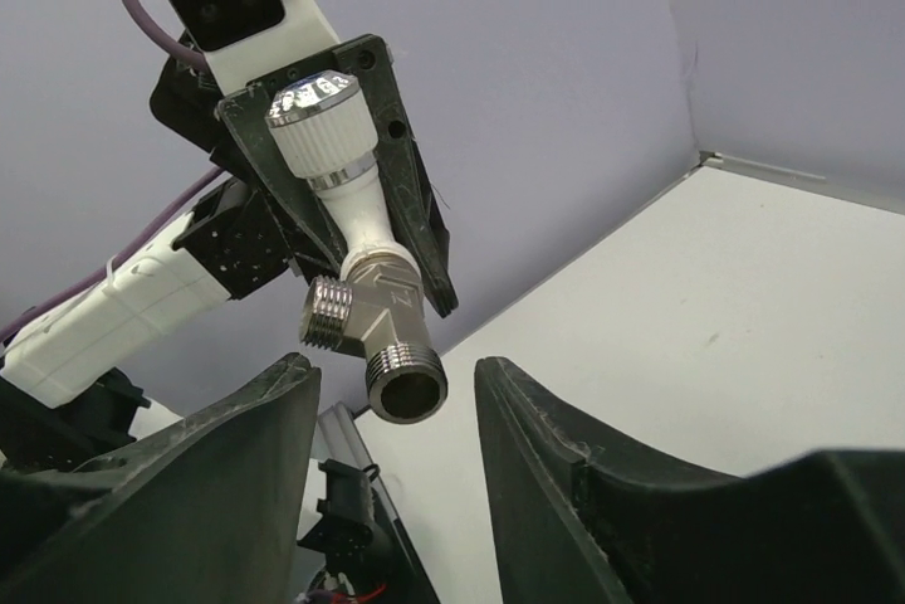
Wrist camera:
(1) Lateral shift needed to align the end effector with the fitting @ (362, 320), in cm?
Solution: My estimate is 0.9 centimeters left.
